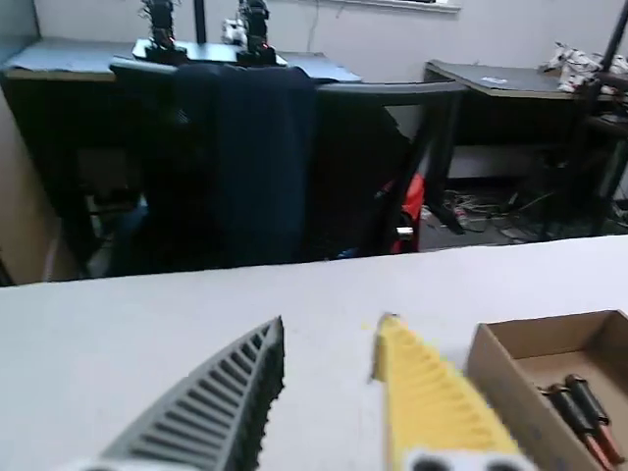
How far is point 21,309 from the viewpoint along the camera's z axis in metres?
0.43

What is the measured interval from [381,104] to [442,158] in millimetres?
1754

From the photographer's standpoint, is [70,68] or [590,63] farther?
[590,63]

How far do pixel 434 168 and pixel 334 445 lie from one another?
6.986 feet

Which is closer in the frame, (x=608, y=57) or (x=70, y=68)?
(x=70, y=68)

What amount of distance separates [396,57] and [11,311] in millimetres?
2064

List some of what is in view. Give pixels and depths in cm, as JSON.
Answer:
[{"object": "box", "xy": [496, 345], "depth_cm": 35.6}]

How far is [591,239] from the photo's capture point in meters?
0.61

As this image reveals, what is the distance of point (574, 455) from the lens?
283mm

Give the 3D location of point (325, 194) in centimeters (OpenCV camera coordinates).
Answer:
(1.6, -6.7, 69.4)

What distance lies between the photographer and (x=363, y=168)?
0.69 meters

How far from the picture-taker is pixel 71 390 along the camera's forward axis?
1.169 feet

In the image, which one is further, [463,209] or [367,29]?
[463,209]

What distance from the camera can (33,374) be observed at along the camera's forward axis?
0.37 meters

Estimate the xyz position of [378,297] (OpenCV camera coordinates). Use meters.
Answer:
(0.068, 0.064, 0.473)

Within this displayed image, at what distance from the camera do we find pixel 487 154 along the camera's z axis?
2.43m

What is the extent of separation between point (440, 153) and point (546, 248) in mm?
1761

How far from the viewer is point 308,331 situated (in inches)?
16.72
